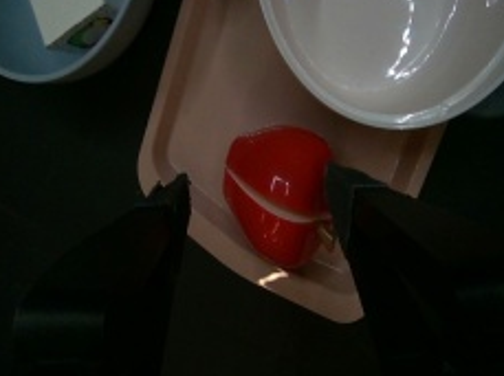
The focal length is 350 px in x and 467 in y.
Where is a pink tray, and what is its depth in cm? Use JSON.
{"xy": [225, 78], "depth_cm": 22.8}
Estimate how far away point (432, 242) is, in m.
0.082
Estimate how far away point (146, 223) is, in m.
0.103
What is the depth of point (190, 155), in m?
0.236
